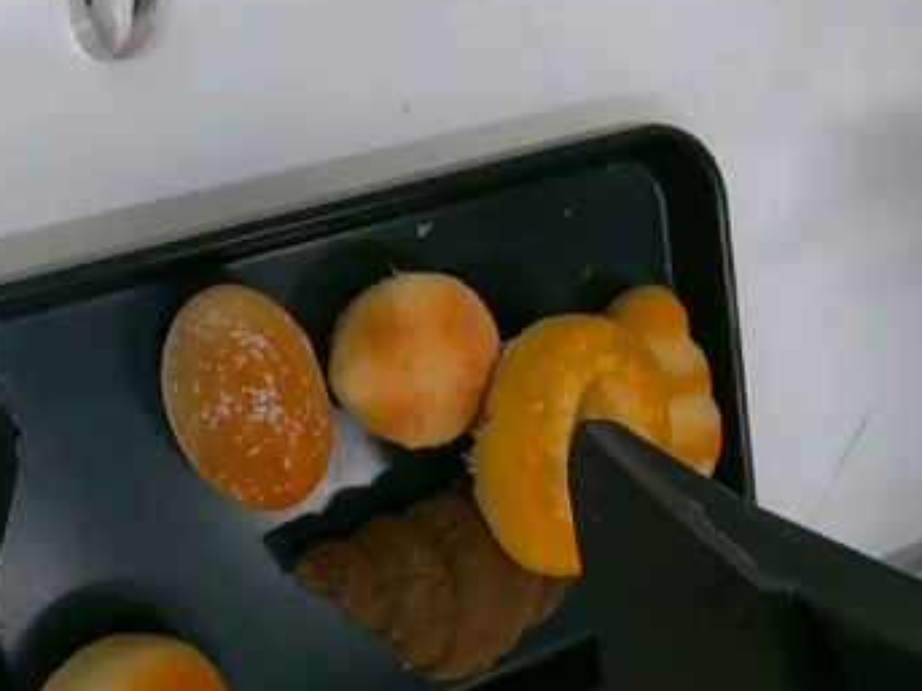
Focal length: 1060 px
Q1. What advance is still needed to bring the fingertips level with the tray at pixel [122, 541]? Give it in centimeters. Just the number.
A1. 9.9

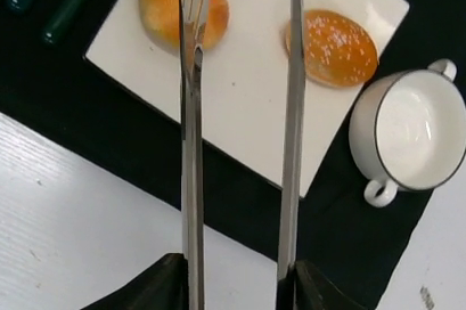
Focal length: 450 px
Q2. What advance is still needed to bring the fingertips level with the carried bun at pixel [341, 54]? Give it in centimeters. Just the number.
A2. 24.8

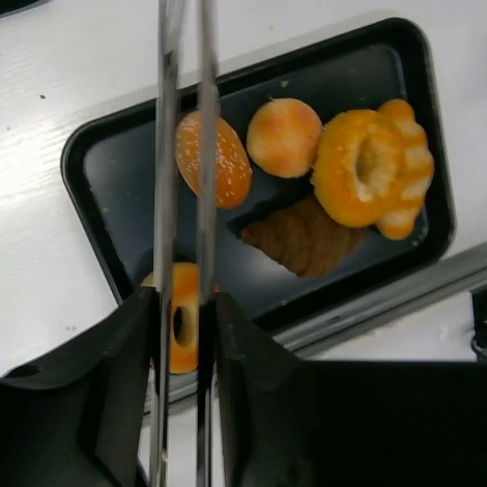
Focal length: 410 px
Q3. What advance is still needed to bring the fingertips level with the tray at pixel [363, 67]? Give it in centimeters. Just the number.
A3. 28.6

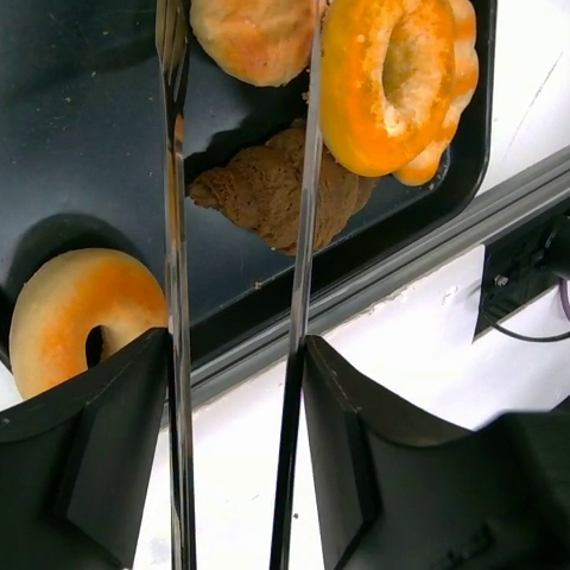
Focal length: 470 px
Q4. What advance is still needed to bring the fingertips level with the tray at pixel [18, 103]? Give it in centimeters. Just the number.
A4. 11.2

